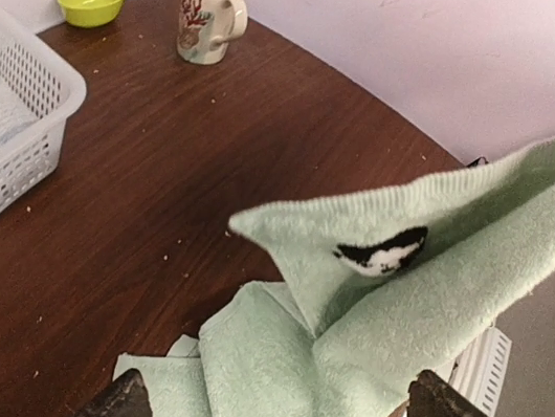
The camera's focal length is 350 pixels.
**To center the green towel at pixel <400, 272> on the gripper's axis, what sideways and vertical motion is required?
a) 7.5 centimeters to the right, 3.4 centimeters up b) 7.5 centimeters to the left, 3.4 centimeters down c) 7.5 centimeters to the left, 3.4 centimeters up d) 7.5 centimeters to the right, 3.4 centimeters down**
d) 7.5 centimeters to the right, 3.4 centimeters down

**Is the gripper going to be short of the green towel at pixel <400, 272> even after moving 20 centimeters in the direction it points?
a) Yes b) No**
b) No

